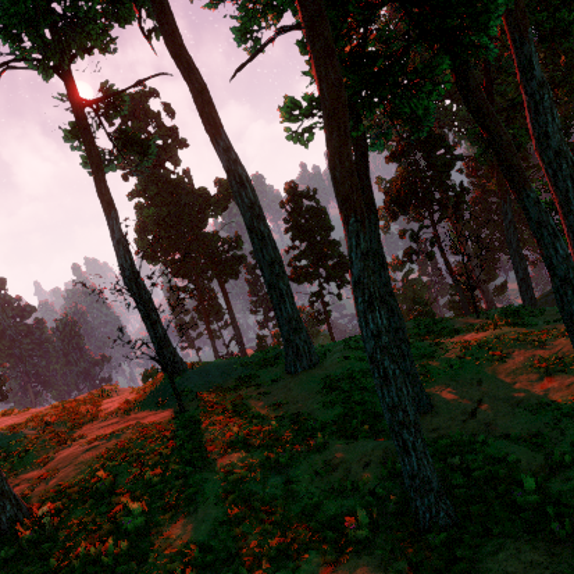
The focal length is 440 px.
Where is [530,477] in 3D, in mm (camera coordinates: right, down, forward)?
(5103, 3989, 8747)

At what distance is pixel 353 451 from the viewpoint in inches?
447

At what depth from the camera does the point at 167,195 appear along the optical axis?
5927 cm

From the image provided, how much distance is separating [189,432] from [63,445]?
4796 millimetres

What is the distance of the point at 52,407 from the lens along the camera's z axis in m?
21.4

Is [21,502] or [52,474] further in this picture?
[52,474]

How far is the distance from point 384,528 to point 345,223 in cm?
620

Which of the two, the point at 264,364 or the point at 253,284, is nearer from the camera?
the point at 264,364

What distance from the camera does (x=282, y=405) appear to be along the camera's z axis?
1633 cm

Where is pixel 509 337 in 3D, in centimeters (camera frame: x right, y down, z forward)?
(855, 193, 1624)

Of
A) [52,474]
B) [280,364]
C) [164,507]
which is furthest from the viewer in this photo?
[280,364]

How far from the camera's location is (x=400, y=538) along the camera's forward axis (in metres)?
8.35

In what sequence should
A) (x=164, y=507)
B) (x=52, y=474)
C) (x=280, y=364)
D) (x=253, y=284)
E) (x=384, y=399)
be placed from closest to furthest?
(x=384, y=399) → (x=164, y=507) → (x=52, y=474) → (x=280, y=364) → (x=253, y=284)

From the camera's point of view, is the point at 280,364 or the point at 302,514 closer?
the point at 302,514

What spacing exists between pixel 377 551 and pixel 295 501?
8.41ft

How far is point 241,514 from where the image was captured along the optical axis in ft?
33.7

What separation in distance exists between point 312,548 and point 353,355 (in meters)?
10.8

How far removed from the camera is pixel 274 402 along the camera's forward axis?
16.7 meters

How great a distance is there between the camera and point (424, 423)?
12.6m

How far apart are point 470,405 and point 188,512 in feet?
27.8

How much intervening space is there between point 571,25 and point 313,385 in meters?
25.5

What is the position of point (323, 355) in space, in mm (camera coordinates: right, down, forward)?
(1767, 3203, 20570)

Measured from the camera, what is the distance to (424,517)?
321 inches
